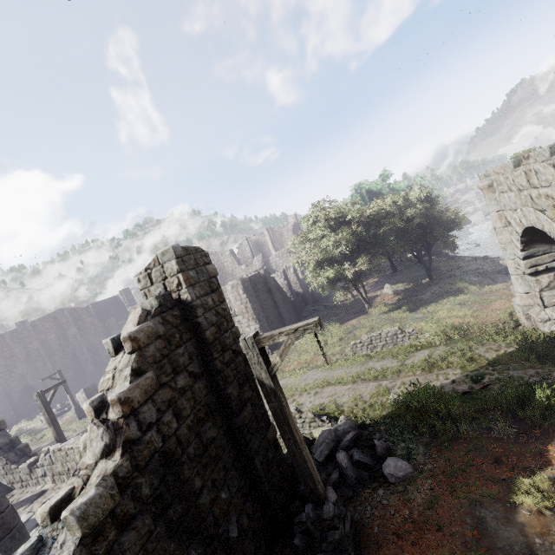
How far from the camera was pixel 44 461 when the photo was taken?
9.99 m

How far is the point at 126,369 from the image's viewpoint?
4.78 m

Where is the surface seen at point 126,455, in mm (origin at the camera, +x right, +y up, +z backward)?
(-2269, -2672, -4160)

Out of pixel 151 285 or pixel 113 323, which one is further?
pixel 113 323

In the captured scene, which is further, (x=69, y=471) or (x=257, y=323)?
(x=257, y=323)

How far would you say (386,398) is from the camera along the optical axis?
9586 mm

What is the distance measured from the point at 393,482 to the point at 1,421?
14565 mm

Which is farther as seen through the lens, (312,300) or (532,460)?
(312,300)

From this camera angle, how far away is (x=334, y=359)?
14.9 m

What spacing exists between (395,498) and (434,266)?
28446mm

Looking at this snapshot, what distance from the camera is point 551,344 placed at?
816 cm

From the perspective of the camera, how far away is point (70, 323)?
3984cm

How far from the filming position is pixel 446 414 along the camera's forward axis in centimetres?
762

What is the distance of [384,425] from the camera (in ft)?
28.1

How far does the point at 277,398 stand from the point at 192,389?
1.90m

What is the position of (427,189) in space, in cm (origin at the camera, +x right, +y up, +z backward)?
(1236, 723, -2280)

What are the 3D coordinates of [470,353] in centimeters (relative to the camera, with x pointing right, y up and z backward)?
(699, -275, -1005)

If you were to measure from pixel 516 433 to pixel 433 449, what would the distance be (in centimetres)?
188

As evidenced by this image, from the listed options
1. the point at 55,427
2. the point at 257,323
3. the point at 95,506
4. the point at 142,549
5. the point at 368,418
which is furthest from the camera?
the point at 257,323

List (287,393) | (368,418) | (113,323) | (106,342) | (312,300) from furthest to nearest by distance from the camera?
(113,323) > (312,300) > (287,393) > (368,418) > (106,342)

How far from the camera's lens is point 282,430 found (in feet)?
17.3

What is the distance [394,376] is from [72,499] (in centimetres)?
1014

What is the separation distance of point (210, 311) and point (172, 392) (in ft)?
6.69
